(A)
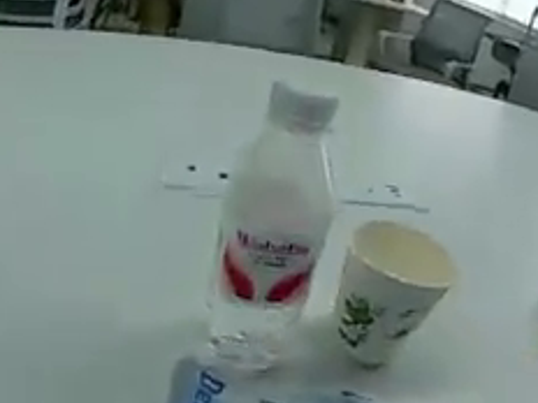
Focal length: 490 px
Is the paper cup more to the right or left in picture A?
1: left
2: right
2
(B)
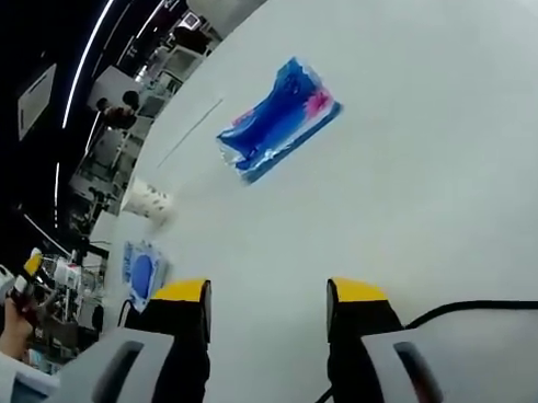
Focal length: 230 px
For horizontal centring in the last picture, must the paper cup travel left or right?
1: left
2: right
2
